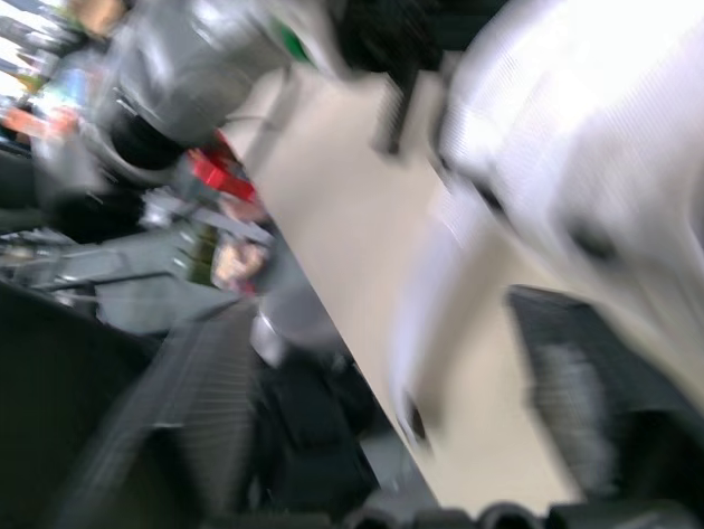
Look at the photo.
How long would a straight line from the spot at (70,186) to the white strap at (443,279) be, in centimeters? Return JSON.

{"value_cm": 23.9}

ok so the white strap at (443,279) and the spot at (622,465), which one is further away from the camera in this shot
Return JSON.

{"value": "white strap at (443,279)"}

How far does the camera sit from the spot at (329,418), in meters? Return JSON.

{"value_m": 0.365}

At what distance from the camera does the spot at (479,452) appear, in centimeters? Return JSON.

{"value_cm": 15.4}

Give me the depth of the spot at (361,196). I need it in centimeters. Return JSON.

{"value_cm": 23.9}

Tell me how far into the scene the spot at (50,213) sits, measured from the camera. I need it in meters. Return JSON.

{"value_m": 0.278}

